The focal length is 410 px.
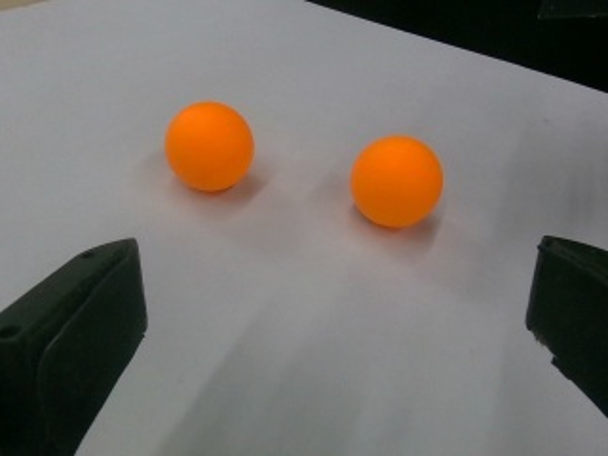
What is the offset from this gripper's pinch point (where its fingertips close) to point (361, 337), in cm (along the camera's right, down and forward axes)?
(1.4, 3.3, 3.8)

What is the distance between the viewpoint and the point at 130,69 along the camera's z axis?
270mm

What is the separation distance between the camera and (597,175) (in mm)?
253

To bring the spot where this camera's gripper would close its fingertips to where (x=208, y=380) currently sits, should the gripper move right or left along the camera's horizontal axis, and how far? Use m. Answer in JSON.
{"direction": "left", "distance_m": 0.038}

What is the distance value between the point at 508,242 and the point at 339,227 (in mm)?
83

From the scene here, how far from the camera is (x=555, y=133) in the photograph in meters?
0.283

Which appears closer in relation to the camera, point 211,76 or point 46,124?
point 46,124

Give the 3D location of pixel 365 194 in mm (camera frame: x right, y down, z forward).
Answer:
(26, -14, 176)

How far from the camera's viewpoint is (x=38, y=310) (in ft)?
0.196

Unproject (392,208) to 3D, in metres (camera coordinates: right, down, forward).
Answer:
(0.037, -0.008, 0.173)

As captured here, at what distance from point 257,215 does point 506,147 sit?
0.172 m

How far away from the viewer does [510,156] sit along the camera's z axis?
254mm

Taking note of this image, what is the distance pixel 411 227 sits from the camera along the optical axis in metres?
0.197

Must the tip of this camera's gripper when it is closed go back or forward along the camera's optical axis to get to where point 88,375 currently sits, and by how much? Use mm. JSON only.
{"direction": "back", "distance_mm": 46}

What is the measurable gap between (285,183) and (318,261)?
5.2 cm

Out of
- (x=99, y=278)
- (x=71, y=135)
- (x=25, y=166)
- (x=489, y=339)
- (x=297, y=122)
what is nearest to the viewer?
(x=99, y=278)

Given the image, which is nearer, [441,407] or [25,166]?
[441,407]

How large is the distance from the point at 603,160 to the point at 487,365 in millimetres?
195

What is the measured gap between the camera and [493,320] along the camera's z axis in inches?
6.54

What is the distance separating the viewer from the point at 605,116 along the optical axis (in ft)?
1.027

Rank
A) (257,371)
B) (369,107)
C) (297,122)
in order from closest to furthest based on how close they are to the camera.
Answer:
(257,371) → (297,122) → (369,107)

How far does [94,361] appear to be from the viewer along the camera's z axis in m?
0.069

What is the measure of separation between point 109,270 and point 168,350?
0.073m

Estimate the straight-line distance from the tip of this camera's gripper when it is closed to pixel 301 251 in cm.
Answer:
6.4

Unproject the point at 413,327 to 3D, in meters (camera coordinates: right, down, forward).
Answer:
(0.042, 0.038, 0.158)

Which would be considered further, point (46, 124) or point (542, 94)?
point (542, 94)

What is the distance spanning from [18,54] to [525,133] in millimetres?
340
